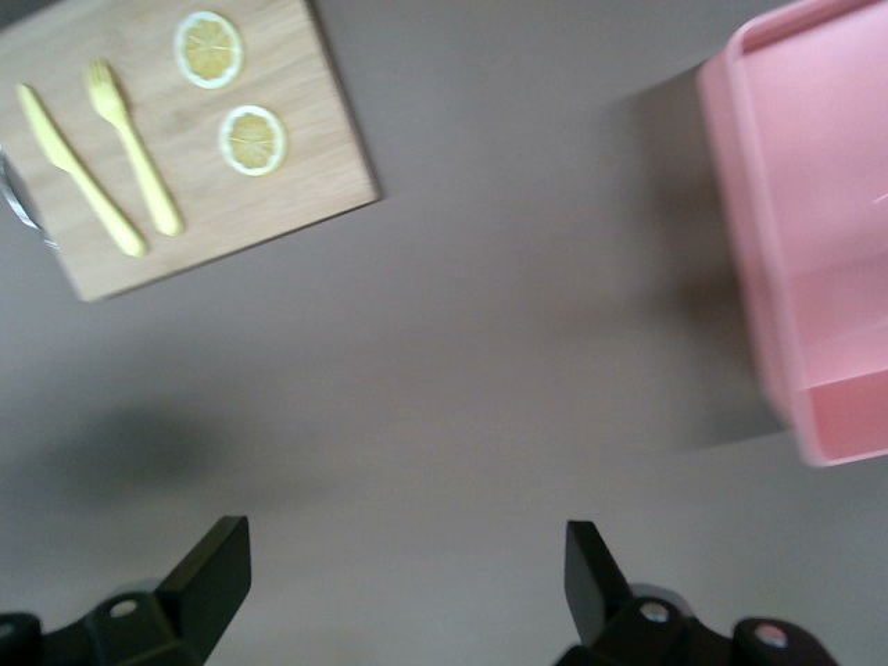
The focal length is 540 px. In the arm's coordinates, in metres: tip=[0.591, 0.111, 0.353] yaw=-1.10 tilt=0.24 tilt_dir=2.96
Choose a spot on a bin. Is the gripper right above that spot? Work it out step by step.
Bin: at (819, 236)
Where the gripper would land: (487, 285)
Error right in the picture: about 0.276 m
Error up in the picture: about 0.048 m
Picture right, in the arm's axes = (cos(yaw), sin(yaw)) = (cos(-1.10), sin(-1.10)) = (0.454, -0.891)
Picture up, in the arm's axes = (-sin(yaw), cos(yaw)) = (0.891, 0.454)
Move = error right * picture right + error up * picture up = 0.276 * (0.454, -0.891) + 0.048 * (0.891, 0.454) = (0.168, -0.224) m
Goal = tip + move = (0.591, 0.111) + (0.168, -0.224) = (0.759, -0.113) m
Length of the move = sqrt(0.168^2 + (-0.224)^2) = 0.280 m
Lined up (within 0.02 m)? 0.280 >= 0.02, so no
